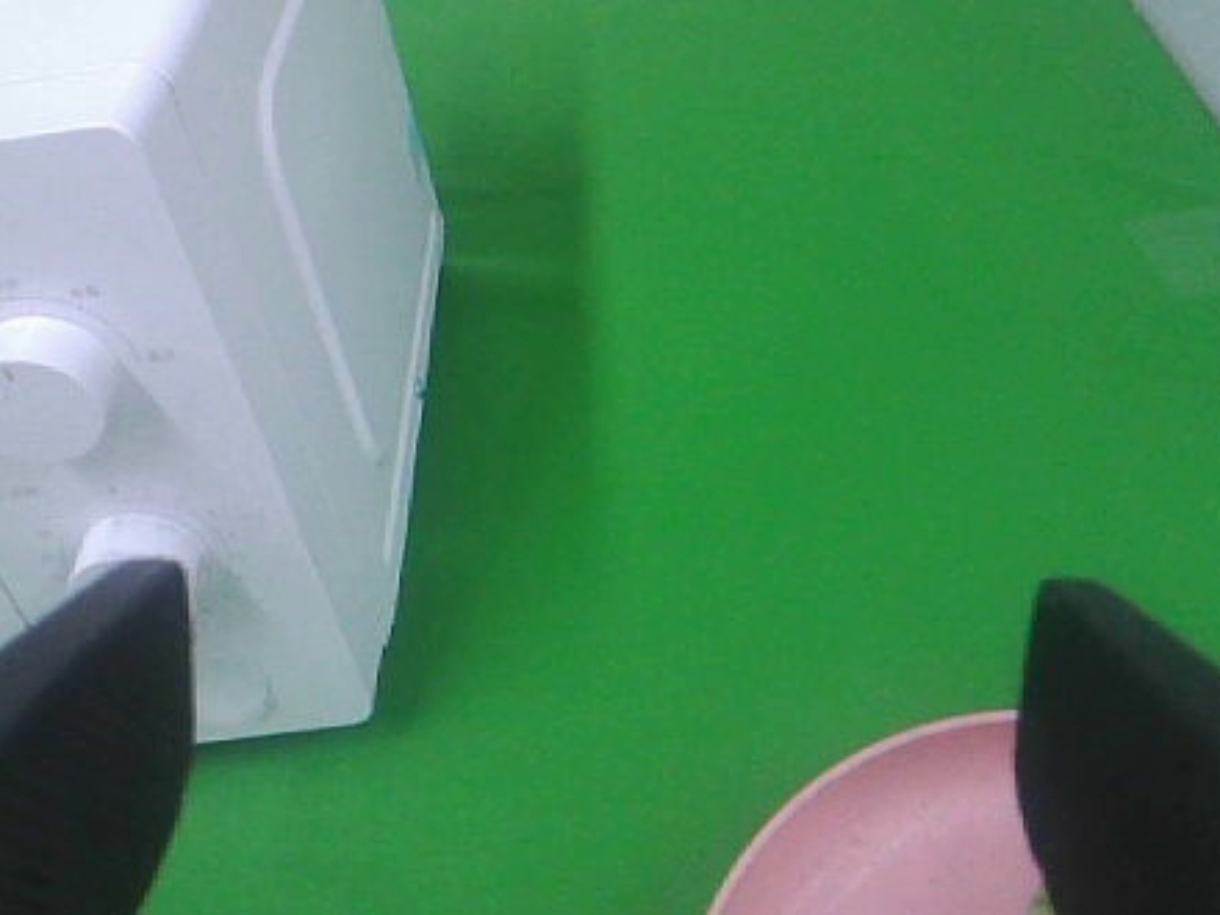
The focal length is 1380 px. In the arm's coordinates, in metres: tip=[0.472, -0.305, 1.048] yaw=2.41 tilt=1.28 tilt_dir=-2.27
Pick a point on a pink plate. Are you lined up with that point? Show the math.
Pink plate: at (869, 885)
Going straight down, the gripper lands: below the image
Offset right in the image ~ 0.036 m
Offset up in the image ~ 0.136 m
Image right, in the arm's axes = (cos(yaw), sin(yaw)) = (cos(2.41), sin(2.41)) = (-0.744, 0.668)
Image up, in the arm's axes = (-sin(yaw), cos(yaw)) = (-0.668, -0.744)
Move = offset right * image right + offset up * image up = 0.036 * (-0.744, 0.668) + 0.136 * (-0.668, -0.744) = (-0.118, -0.077) m
Target = tip + move = (0.472, -0.305) + (-0.118, -0.077) = (0.354, -0.382) m
Length of the move = sqrt((-0.118)**2 + (-0.077)**2) = 0.141 m
Lined up (within 0.02 m)? 0.141 >= 0.02, so no
